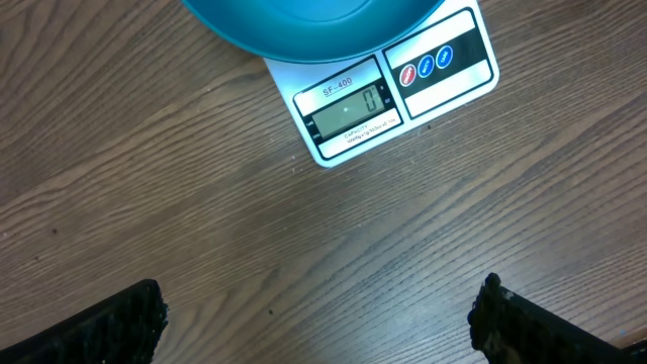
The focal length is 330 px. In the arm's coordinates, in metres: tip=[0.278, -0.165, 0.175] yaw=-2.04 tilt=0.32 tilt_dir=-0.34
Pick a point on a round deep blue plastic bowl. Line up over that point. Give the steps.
Round deep blue plastic bowl: pixel (293, 30)
Spot straight below the gripper: (332, 191)
Offset right in the picture ≈ -0.027 m
Offset up in the picture ≈ 0.117 m
Picture right, in the arm's axes = (cos(yaw), sin(yaw)) = (cos(-2.04), sin(-2.04)) = (-0.452, -0.892)
Picture up, in the arm's axes = (-sin(yaw), cos(yaw)) = (0.892, -0.452)
Move = offset right × picture right + offset up × picture up = -0.027 × (-0.452, -0.892) + 0.117 × (0.892, -0.452) = (0.117, -0.029) m
Target = tip + move = (0.278, -0.165) + (0.117, -0.029) = (0.395, -0.194) m
Length of the move = √(0.117² + (-0.029)²) = 0.121 m
Lined up already (within 0.02 m)? 0.121 ≥ 0.02, so no
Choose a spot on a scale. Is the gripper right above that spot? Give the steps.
Scale: pixel (360, 99)
Spot straight below the gripper: (332, 191)
Offset right in the picture ≈ 0.021 m
Offset up in the picture ≈ 0.074 m
Picture right, in the arm's axes = (cos(yaw), sin(yaw)) = (cos(-2.04), sin(-2.04)) = (-0.452, -0.892)
Picture up, in the arm's axes = (-sin(yaw), cos(yaw)) = (0.892, -0.452)
Move = offset right × picture right + offset up × picture up = 0.021 × (-0.452, -0.892) + 0.074 × (0.892, -0.452) = (0.057, -0.052) m
Target = tip + move = (0.278, -0.165) + (0.057, -0.052) = (0.335, -0.217) m
Length of the move = √(0.057² + (-0.052)²) = 0.077 m
Lined up (within 0.02 m)? 0.077 ≥ 0.02, so no
